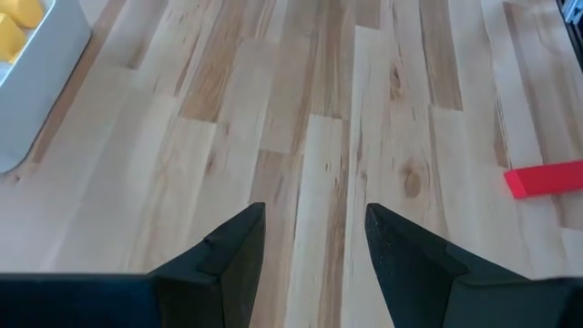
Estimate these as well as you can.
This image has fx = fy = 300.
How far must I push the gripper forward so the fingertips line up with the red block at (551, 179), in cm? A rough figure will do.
18 centimetres or so.

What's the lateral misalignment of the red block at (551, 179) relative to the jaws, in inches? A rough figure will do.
Maybe 10 inches to the right.

